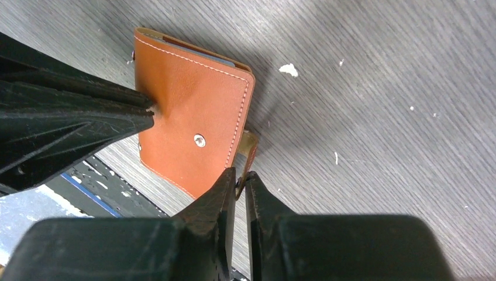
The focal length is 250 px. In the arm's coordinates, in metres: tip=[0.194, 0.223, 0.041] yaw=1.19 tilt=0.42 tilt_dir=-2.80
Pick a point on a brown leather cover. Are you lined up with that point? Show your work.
Brown leather cover: at (200, 89)
Going straight down, the gripper lands at: (248, 157)
Gap right in the picture ≈ -0.025 m
Gap up in the picture ≈ 0.046 m
Picture right, in the arm's axes = (cos(yaw), sin(yaw)) = (cos(1.19), sin(1.19)) = (0.372, 0.928)
Picture up, in the arm's axes = (-sin(yaw), cos(yaw)) = (-0.928, 0.372)
Move = gap right * picture right + gap up * picture up = -0.025 * (0.372, 0.928) + 0.046 * (-0.928, 0.372) = (-0.052, -0.006) m
Target = tip + move = (0.194, 0.223) + (-0.052, -0.006) = (0.142, 0.217) m
Length of the move = sqrt((-0.052)^2 + (-0.006)^2) = 0.052 m
Lined up (within 0.02 m)? 0.052 >= 0.02, so no
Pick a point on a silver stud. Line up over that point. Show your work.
Silver stud: at (200, 141)
Going straight down, the gripper lands at: (248, 157)
Gap right in the picture ≈ -0.029 m
Gap up in the picture ≈ 0.012 m
Picture right, in the arm's axes = (cos(yaw), sin(yaw)) = (cos(1.19), sin(1.19)) = (0.372, 0.928)
Picture up, in the arm's axes = (-sin(yaw), cos(yaw)) = (-0.928, 0.372)
Move = gap right * picture right + gap up * picture up = -0.029 * (0.372, 0.928) + 0.012 * (-0.928, 0.372) = (-0.022, -0.022) m
Target = tip + move = (0.194, 0.223) + (-0.022, -0.022) = (0.172, 0.201) m
Length of the move = sqrt((-0.022)^2 + (-0.022)^2) = 0.031 m
Lined up before moving (within 0.02 m)? 0.031 >= 0.02, so no
